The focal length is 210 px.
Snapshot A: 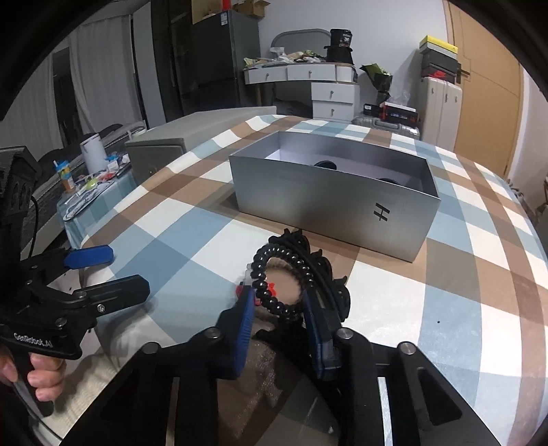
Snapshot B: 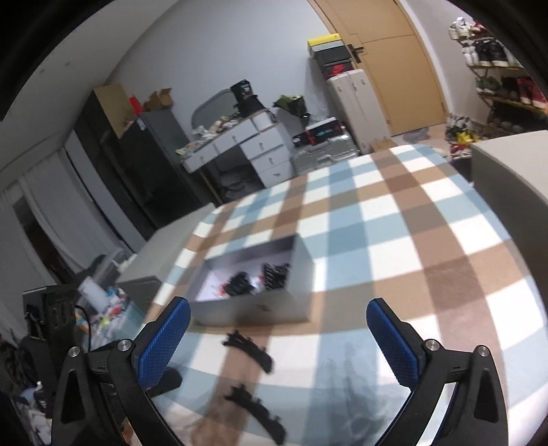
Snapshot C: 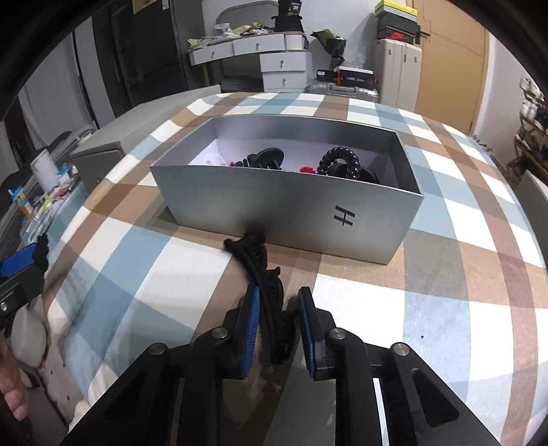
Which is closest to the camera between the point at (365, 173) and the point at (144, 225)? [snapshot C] The point at (365, 173).
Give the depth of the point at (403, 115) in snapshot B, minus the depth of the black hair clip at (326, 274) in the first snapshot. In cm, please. 142.3 cm.
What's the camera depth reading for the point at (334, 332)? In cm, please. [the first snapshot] 7.7 cm.
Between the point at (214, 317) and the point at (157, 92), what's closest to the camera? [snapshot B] The point at (214, 317).
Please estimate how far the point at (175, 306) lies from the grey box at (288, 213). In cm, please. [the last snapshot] 9.9 cm.
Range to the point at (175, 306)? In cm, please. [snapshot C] 12.8 cm.
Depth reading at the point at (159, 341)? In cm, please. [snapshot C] 11.1 cm.
